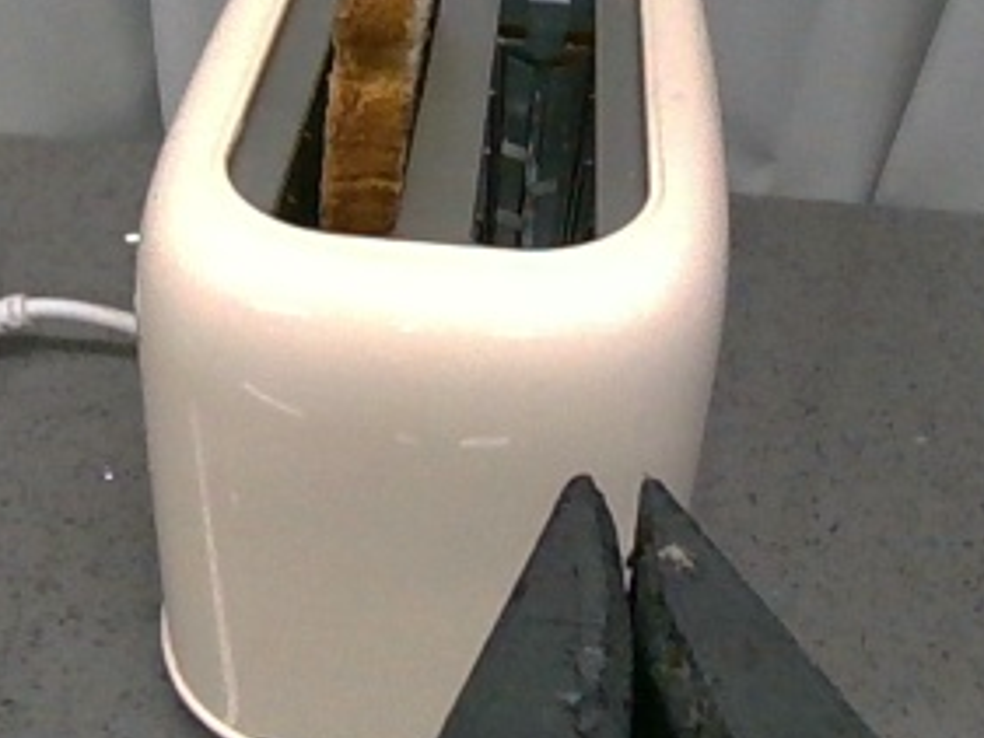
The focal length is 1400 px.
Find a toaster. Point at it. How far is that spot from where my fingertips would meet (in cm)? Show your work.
Where the fingertips would meet: at (609, 529), depth ≈ 10.2 cm
Toaster: at (372, 410), depth ≈ 27.6 cm
Ahead = object depth - fingertip depth = 27.6 - 10.2 = 17.4 cm
Right of the fingertips ≈ -2.9 cm
Down from the fingertips ≈ 0.8 cm
Distance = √(ahead² + right² + down²) = √(17.4² + (-2.9)² + 0.8²) = 17.7 cm
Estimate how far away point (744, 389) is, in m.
0.50
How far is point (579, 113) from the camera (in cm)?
35.4
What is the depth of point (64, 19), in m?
0.57
